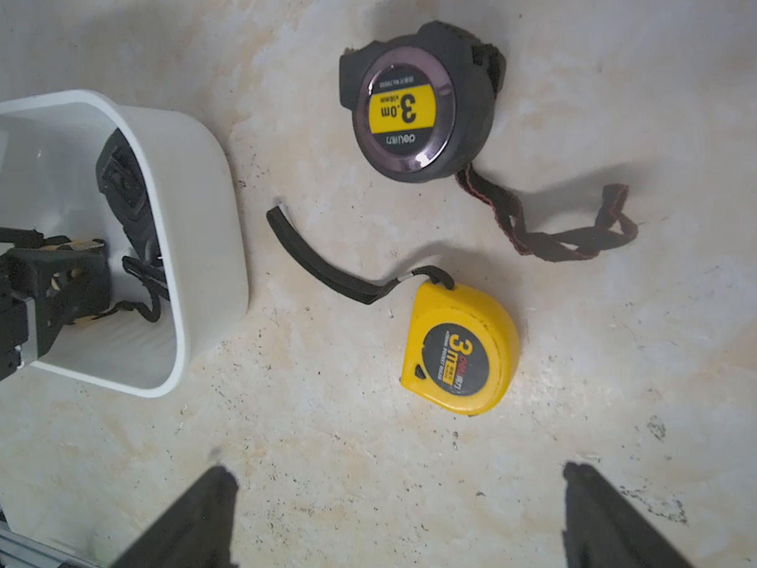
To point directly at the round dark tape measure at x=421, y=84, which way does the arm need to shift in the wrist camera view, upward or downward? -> Nudge it up.
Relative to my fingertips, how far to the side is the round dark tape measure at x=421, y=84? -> 0.2 in right to line up with the round dark tape measure at x=421, y=84.
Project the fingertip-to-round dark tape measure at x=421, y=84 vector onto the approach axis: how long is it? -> About 4.5 in along the axis.
